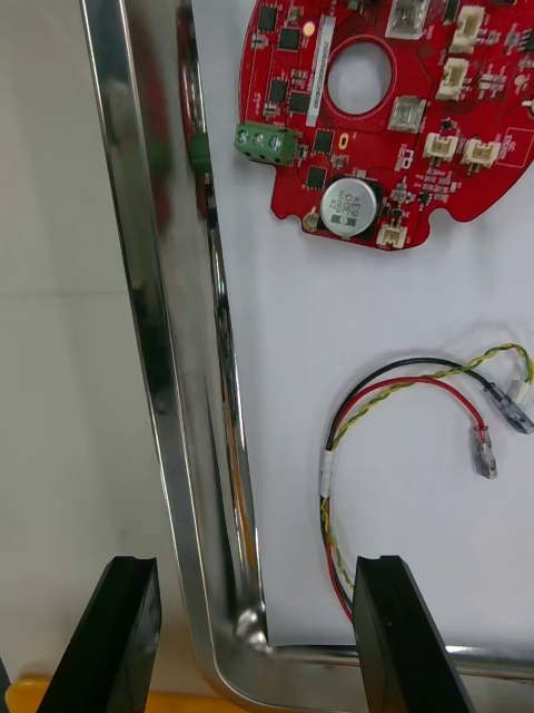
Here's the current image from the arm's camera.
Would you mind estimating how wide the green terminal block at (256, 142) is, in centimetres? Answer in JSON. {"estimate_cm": 1.1}
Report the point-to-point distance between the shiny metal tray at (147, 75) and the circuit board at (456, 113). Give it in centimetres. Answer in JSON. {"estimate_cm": 8.6}
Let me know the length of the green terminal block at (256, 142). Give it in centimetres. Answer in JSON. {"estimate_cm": 1.8}
